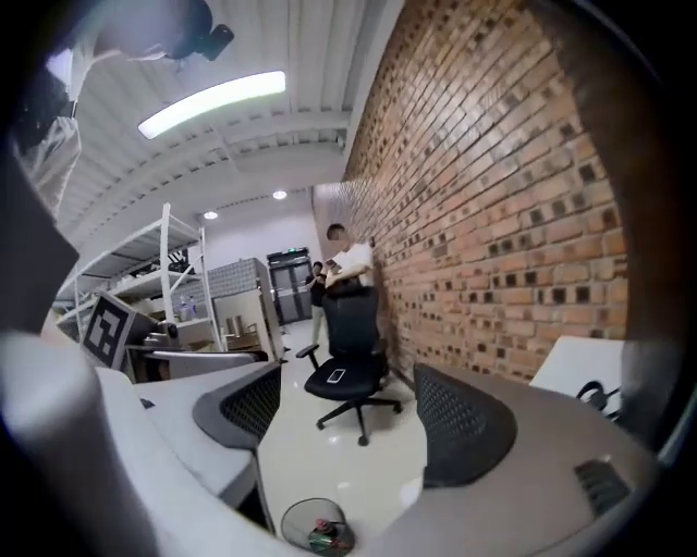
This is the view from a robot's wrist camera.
<question>Is the distance from the camera to the point at (218, 193) smaller than the distance from the camera to the point at (338, 186)? Return a boolean.</question>
<answer>True</answer>
<question>Need to know if the point at (255, 296) is further from the camera than the point at (339, 396). Return a boolean.</question>
<answer>True</answer>
<question>For my depth test, please say which of the point at (244, 195) and the point at (252, 321) is the farther object.</question>
<answer>The point at (252, 321)</answer>
